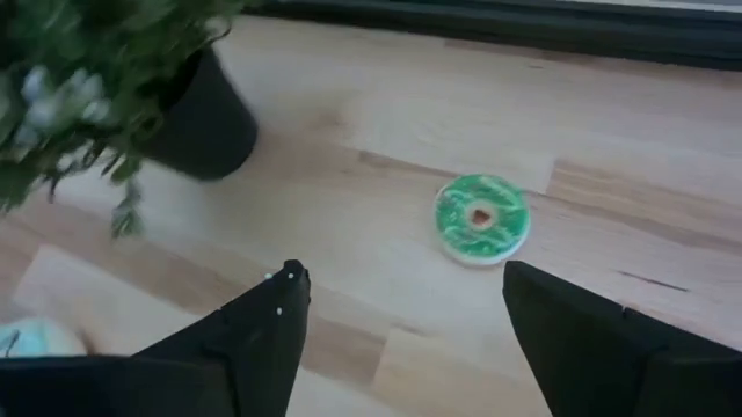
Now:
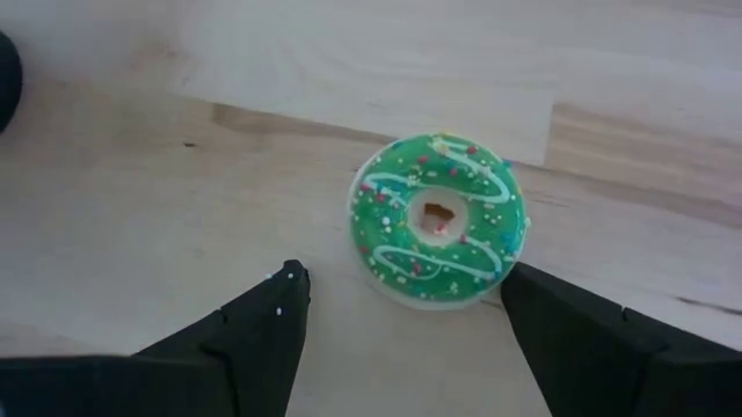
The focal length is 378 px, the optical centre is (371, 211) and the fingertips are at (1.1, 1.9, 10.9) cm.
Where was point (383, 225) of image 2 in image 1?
[452, 216]
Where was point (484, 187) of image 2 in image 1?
[506, 201]
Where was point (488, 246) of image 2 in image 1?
[505, 230]
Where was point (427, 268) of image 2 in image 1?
[472, 238]
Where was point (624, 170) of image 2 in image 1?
[593, 199]
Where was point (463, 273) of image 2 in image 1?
[491, 242]
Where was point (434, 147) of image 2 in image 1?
[481, 180]
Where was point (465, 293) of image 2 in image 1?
[491, 253]
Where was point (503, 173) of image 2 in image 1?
[518, 195]
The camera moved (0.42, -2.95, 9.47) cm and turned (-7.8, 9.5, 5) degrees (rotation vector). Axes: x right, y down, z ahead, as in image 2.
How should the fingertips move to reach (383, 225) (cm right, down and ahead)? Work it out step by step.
Same point in image 1: (452, 216)
Lens distortion: small
With the camera's turn undone = (452, 216) rotated by (7.8, -9.5, -5) degrees = (386, 160)
Shift in y = 160 - 225 = -65 px
Pixels from centre = 160 - 211 = -51 px
Depth = (focal length · move down - pixels from centre · move ahead) / shift = (378 · (-2.95) - (-51) · 9.47) / (-65) = (-1115.1 - (-482.97)) / (-65) = -632.13 / (-65) = 9.7 cm
Right of the camera = (x - centre x) · depth / focal length = (383 - 371) · 9.7 / 378 = 0.3 cm
Down from the camera = (y - centre y) · depth / focal length = (225 - 211) · 9.7 / 378 = 0.4 cm
From the fingertips = (right, down, depth) - fingertips = (0.3, 0.4, 9.7) - (1.1, 1.9, 10.9) = (-0.8, -1.5, -1.2) cm
Between the fingers? maybe
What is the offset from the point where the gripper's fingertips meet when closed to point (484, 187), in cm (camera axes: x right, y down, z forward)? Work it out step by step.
Same point in image 1: (506, 201)
Lens distortion: small
With the camera's turn undone = (506, 201) rotated by (7.8, -9.5, -5) degrees = (437, 142)
Shift in x = 437 - 484 = -47 px
Pixels from centre = 437 - 371 = 66 px
Depth = (focal length · move right - pixels from centre · move ahead) / shift = (378 · 0.42 - 66 · 9.47) / (-47) = (158.76 - 625.02) / (-47) = -466.26 / (-47) = 9.9 cm
Right of the camera = (x - centre x) · depth / focal length = (484 - 371) · 9.9 / 378 = 3.0 cm
Down from the camera = (y - centre y) · depth / focal length = (187 - 211) · 9.9 / 378 = -0.6 cm
From the fingertips = (right, down, depth) - fingertips = (3.0, -0.6, 9.9) - (1.1, 1.9, 10.9) = (1.9, -2.5, -1.0) cm
Between the fingers? no
